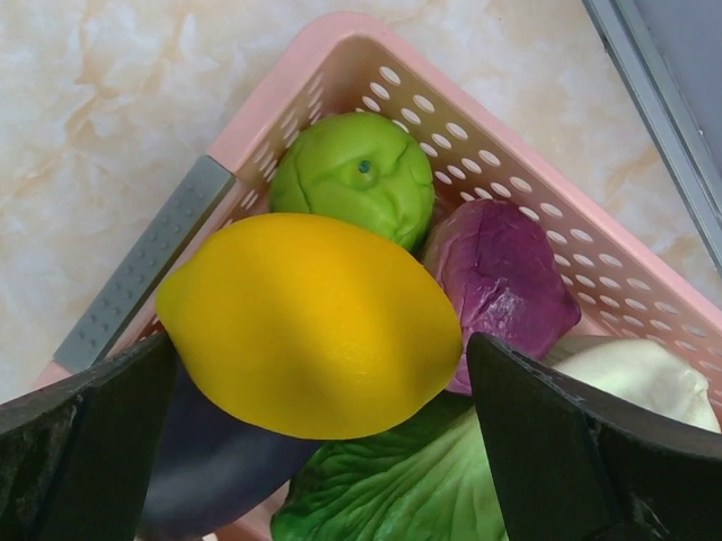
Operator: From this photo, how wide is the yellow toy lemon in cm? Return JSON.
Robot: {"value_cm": 6.9}
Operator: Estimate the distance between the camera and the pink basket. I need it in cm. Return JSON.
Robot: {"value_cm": 16.5}
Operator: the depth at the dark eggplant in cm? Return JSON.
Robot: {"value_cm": 16.7}
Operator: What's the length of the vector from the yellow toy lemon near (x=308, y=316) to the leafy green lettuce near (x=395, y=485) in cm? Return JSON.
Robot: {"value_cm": 9.3}
